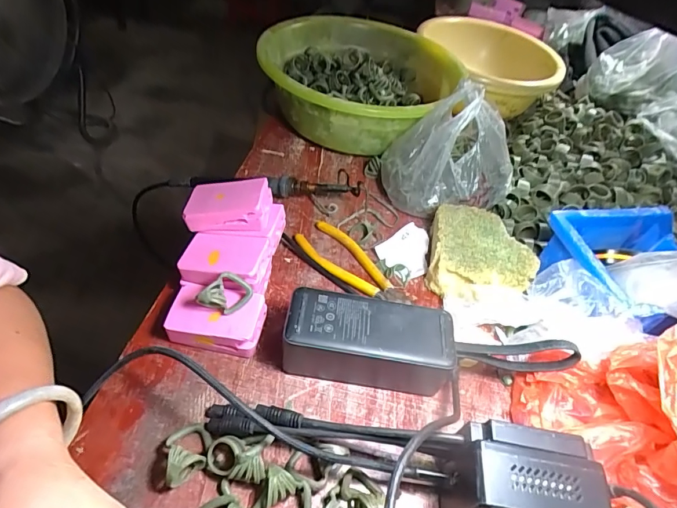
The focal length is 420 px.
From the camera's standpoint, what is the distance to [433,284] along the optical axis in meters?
0.42

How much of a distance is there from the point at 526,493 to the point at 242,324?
220 millimetres

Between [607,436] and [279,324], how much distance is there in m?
0.26

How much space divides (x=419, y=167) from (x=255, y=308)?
0.797ft

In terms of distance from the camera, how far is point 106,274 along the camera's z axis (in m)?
1.53

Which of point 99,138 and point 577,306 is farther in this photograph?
point 99,138

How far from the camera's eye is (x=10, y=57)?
1.54 m

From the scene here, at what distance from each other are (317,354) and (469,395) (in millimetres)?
132

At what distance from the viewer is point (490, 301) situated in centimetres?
38.9

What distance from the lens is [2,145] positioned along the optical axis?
1622 millimetres

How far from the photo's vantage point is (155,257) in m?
1.48

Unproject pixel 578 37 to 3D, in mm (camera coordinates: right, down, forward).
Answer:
(505, -456, 894)

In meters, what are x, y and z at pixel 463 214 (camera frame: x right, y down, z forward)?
(0.133, -0.042, 0.453)

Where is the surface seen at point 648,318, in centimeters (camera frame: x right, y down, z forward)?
(24.9, 5.2, 34.2)

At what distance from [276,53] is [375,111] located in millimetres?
173

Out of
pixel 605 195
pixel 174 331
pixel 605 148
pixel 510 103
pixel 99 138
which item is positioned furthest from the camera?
pixel 99 138

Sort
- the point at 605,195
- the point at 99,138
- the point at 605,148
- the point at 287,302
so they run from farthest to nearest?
the point at 99,138, the point at 605,148, the point at 605,195, the point at 287,302

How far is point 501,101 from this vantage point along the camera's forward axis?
662 mm

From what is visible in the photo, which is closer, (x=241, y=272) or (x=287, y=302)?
(x=241, y=272)

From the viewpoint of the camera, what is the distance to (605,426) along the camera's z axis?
0.30 meters

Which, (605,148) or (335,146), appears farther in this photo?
(605,148)

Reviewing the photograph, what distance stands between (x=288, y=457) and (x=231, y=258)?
0.16 meters

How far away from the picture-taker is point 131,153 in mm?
1668
